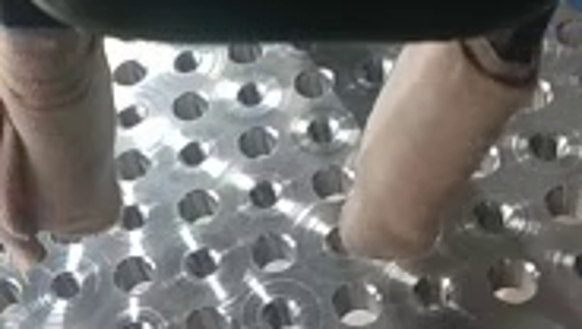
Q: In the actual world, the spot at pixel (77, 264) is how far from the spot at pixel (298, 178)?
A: approx. 4.9 cm
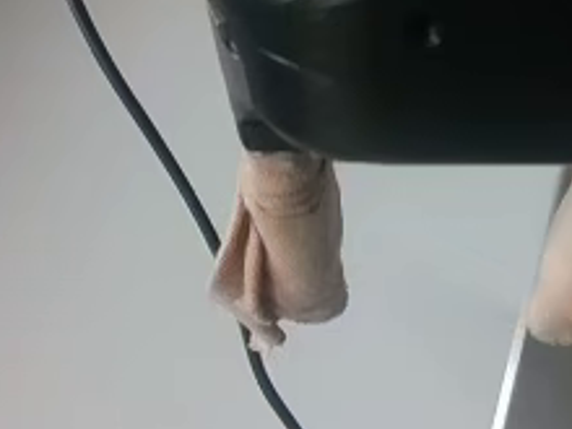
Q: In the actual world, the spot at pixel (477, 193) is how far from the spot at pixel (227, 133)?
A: approx. 13.8 cm
